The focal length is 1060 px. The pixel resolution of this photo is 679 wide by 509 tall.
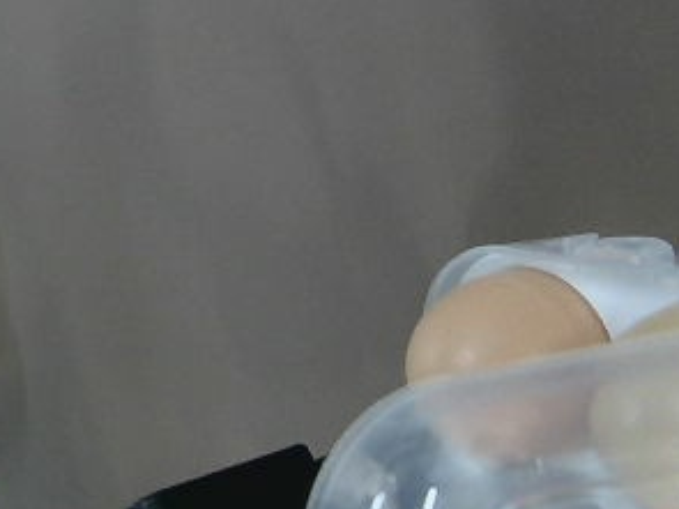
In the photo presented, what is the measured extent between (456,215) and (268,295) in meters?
0.092

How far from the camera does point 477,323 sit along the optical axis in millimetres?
233

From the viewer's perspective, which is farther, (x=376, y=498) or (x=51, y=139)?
(x=51, y=139)

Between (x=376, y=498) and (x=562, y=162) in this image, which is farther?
(x=562, y=162)

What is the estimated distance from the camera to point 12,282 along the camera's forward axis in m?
0.514

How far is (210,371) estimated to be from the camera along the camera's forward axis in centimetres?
41.2

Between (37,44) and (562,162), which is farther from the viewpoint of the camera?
(37,44)

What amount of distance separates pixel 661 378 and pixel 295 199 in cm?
17.4

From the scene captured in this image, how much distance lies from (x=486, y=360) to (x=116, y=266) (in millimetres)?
251

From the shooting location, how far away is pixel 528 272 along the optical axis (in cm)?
24.2

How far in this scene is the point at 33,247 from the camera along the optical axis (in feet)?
1.616

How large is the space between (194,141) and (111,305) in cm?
10.0

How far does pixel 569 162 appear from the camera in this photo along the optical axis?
0.932 feet

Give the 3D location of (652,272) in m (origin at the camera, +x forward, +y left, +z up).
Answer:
(0.239, -0.066, -0.003)

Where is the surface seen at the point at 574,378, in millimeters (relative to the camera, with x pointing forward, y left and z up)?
(211, -43, -23)

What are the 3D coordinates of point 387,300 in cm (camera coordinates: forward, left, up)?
(33.9, -1.5, -1.4)

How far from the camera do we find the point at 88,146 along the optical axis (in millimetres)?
442

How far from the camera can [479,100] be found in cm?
29.9

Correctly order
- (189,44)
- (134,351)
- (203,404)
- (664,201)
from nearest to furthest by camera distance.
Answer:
(664,201)
(189,44)
(203,404)
(134,351)

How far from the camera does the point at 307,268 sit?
0.362 metres

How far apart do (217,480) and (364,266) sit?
0.112 metres

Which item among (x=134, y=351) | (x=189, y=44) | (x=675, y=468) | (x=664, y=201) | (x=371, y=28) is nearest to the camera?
(x=675, y=468)

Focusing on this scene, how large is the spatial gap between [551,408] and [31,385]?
0.368 meters
